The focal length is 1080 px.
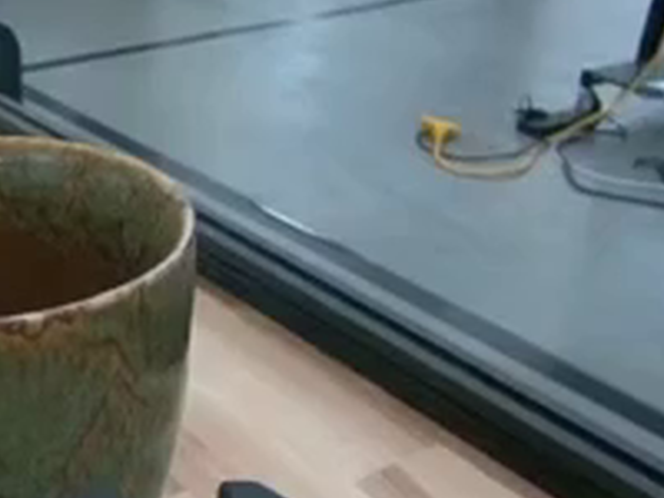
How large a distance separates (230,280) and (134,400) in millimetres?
238

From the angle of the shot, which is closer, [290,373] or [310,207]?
[290,373]

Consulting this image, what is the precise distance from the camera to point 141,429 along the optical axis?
0.232 m

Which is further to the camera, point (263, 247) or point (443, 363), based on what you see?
point (263, 247)

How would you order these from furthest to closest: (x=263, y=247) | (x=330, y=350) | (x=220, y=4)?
(x=220, y=4) → (x=263, y=247) → (x=330, y=350)

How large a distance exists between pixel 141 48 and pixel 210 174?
1196 mm

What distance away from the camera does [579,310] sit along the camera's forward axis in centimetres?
254.1

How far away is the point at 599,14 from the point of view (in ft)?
15.822

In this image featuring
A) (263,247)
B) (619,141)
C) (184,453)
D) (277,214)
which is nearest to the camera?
(184,453)

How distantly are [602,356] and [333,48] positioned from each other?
214.6 cm

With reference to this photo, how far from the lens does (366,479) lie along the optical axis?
356 mm

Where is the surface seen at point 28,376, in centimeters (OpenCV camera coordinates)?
(-5.9, 2.5, 20.4)

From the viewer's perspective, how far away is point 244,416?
1.246 ft

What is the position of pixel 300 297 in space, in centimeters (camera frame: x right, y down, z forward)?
(-1.4, 1.9, 43.9)

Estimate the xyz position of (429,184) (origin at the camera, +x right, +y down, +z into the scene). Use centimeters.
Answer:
(24.8, -17.2, 310.8)

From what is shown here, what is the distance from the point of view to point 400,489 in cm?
35.5

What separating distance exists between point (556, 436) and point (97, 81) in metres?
3.459

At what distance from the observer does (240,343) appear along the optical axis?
425 millimetres

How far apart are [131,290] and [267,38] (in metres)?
4.139

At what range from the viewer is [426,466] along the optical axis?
1.211 feet

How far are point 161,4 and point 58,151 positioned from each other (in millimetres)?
4440

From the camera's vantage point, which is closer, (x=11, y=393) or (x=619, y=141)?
(x=11, y=393)

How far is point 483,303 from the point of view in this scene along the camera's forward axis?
8.229ft
